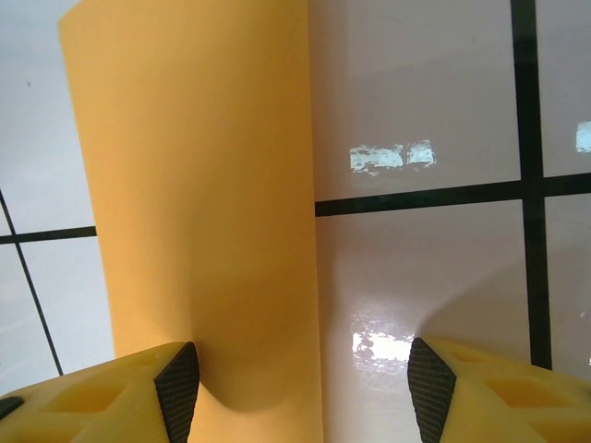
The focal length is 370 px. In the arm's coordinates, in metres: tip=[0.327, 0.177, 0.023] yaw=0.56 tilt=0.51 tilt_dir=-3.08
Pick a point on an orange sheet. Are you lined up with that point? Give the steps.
Orange sheet: pixel (189, 89)
Where the gripper would land: (314, 345)
Offset right in the picture: about -0.028 m
Offset up in the picture: about 0.067 m
Picture right, in the arm's axes = (cos(yaw), sin(yaw)) = (cos(0.56), sin(0.56)) = (0.847, 0.531)
Picture up, in the arm's axes = (-sin(yaw), cos(yaw)) = (-0.531, 0.847)
Move = offset right * picture right + offset up * picture up = -0.028 * (0.847, 0.531) + 0.067 * (-0.531, 0.847) = (-0.059, 0.042) m
New position = tip + move = (0.327, 0.177) + (-0.059, 0.042) = (0.268, 0.219) m
Length of the move = sqrt((-0.059)^2 + 0.042^2) = 0.072 m
Lined up (within 0.02 m)? 0.072 >= 0.02, so no
